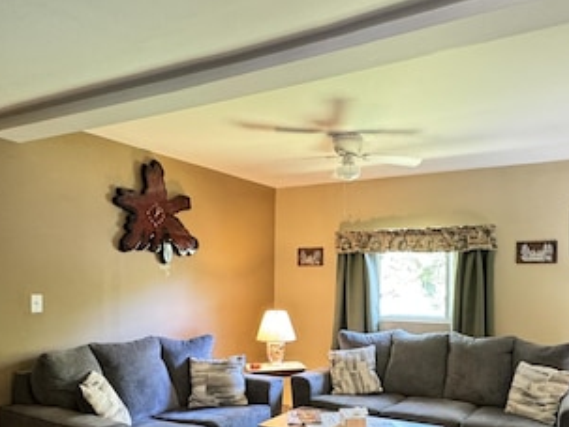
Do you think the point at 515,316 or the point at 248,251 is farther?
the point at 248,251

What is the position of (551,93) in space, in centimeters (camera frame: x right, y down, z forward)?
(152, -67, 270)

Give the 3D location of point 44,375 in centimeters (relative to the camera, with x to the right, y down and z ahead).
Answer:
(-146, 103, 313)

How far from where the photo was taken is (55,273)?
3563 millimetres

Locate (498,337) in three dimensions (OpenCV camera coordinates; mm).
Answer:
(1842, 1066, 3861)

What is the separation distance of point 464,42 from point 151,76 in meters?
1.48

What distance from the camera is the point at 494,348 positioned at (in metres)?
3.64

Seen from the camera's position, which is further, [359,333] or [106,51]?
[359,333]

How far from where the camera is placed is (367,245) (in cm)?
494

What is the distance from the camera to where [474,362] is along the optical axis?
12.0 ft

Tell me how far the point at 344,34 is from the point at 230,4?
1.40 feet

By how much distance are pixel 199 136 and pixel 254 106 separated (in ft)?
2.77

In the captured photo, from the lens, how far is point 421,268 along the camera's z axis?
4.81 metres

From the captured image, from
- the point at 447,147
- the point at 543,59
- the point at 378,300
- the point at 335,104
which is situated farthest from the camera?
the point at 378,300

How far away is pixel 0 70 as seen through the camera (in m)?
2.49

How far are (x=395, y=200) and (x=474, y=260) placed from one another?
1.03 meters

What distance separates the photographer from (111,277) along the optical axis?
393 cm

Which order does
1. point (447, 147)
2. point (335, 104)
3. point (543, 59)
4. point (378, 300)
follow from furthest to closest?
point (378, 300) > point (447, 147) > point (335, 104) > point (543, 59)

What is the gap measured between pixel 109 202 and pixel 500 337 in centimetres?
334

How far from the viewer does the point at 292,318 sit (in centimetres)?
548

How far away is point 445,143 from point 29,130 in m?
2.82

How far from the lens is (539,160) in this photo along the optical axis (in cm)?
413

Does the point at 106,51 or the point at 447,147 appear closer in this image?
the point at 106,51
